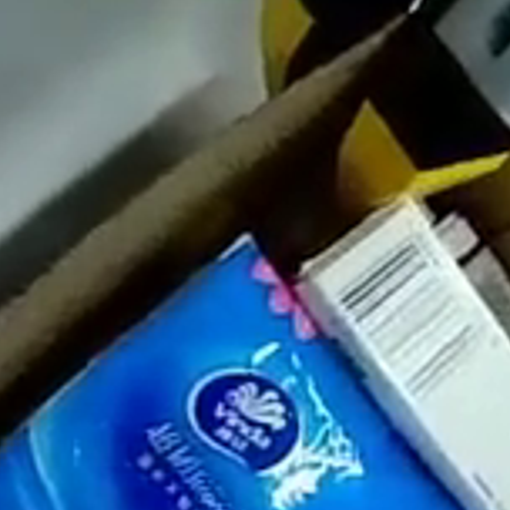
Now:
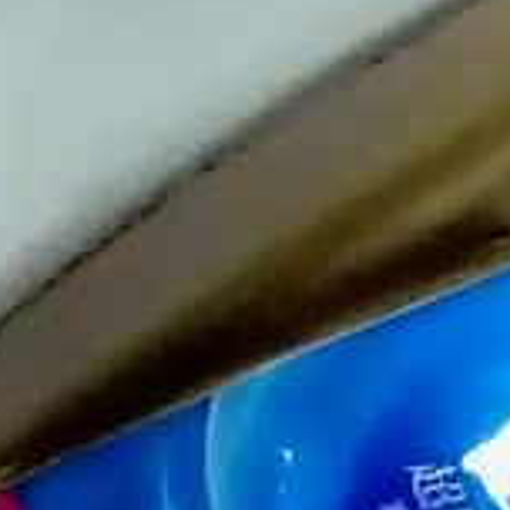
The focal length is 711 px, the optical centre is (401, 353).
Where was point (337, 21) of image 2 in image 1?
[54, 159]
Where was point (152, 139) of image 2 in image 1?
out of view
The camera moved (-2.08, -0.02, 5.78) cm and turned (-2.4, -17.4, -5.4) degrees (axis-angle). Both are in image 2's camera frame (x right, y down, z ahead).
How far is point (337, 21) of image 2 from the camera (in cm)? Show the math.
In image 1: (54, 159)
Lens distortion: too large to triangulate
Estimated depth ≈ 13.2 cm
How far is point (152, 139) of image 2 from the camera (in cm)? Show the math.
In image 1: out of view, so can't triangulate
Estimated depth ≈ 13.0 cm
